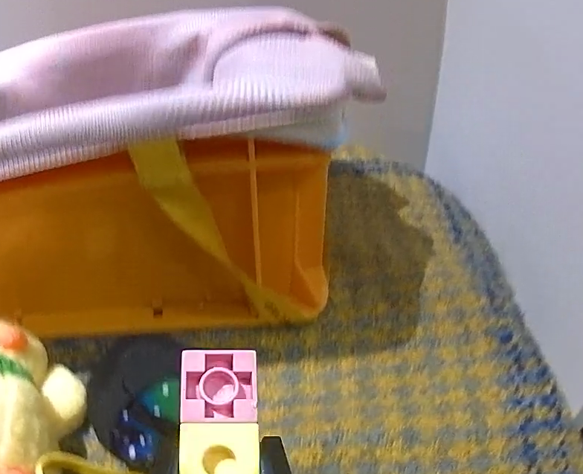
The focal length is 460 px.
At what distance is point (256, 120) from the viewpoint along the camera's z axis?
18.2 centimetres

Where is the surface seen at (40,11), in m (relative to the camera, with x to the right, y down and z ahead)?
(-0.236, -0.243, 0.377)

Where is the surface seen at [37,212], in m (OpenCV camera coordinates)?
(-0.128, -0.017, 0.211)

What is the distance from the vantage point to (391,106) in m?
0.47

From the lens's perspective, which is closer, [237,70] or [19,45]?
[237,70]

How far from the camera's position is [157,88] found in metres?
0.33

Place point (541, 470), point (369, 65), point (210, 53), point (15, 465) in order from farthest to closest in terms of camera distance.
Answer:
point (210, 53) > point (369, 65) > point (541, 470) > point (15, 465)

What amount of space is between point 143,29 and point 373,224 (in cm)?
23.0

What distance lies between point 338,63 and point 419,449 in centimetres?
19.6

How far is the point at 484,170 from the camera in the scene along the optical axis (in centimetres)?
37.3

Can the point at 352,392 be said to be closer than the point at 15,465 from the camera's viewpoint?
No

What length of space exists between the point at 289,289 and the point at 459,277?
0.409ft

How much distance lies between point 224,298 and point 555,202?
222 millimetres

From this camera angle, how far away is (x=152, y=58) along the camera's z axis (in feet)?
1.04

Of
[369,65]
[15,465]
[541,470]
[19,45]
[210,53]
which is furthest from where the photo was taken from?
[19,45]

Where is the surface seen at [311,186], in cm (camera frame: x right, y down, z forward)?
(1.0, -2.4, 22.1)

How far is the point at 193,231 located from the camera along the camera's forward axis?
22.1 centimetres

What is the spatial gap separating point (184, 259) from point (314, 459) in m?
0.13

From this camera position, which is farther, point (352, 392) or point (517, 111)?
point (517, 111)

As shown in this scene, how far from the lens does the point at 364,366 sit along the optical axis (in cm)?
24.6

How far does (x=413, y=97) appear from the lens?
0.46 metres

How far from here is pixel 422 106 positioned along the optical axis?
18.31 inches

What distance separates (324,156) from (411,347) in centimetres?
12.4
